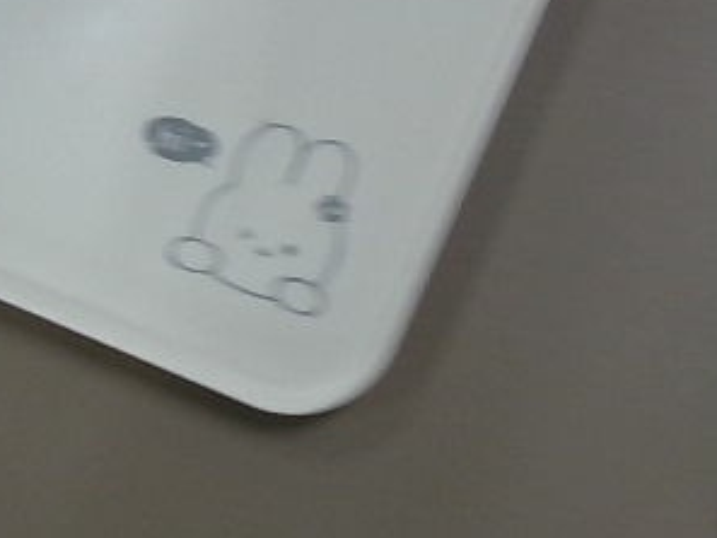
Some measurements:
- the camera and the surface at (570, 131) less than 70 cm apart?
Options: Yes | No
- Yes
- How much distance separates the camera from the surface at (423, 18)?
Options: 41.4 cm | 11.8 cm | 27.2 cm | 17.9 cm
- 41.4 cm
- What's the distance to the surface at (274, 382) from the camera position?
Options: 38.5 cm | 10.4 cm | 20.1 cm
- 38.5 cm
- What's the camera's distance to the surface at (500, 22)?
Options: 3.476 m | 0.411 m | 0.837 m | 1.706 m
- 0.411 m
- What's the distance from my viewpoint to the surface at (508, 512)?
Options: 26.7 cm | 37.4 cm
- 37.4 cm
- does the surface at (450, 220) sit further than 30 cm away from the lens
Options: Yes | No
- Yes
